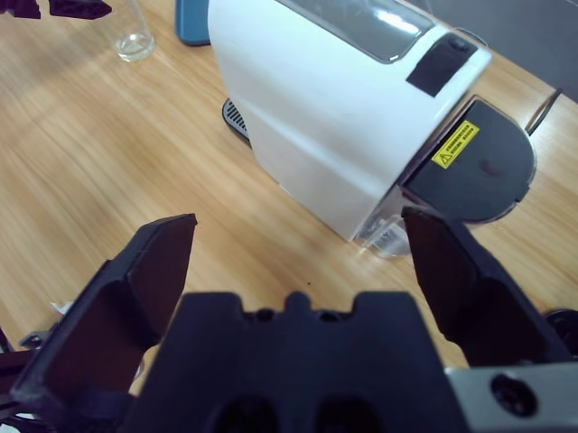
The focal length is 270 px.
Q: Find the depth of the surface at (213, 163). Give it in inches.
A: 15.2 inches
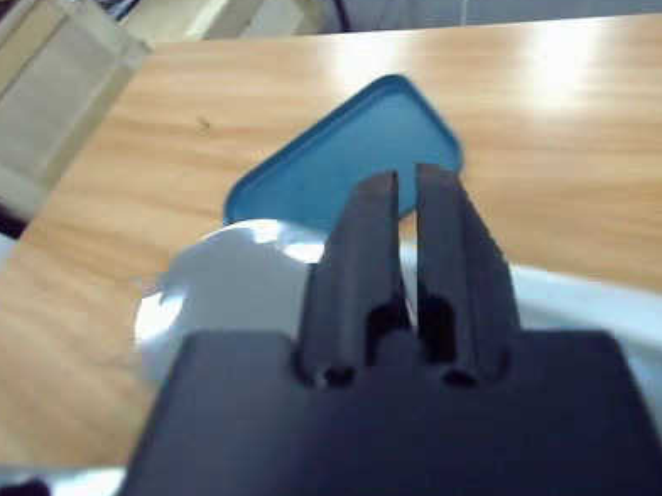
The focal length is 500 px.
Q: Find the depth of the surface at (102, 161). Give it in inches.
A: 29.8 inches
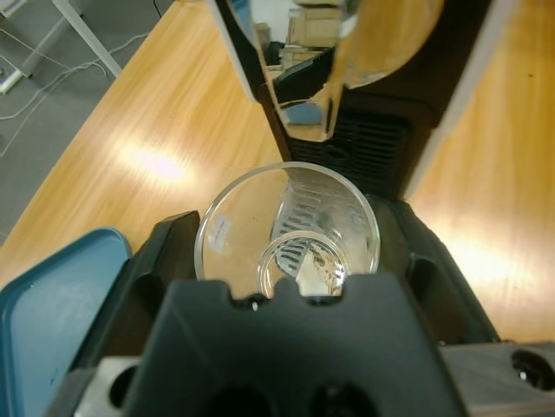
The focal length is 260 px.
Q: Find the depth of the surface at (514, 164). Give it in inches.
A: 8.3 inches
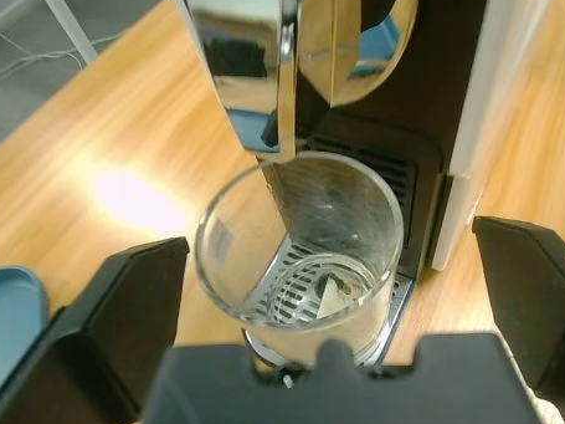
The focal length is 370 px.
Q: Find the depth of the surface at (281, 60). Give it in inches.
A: 3.3 inches
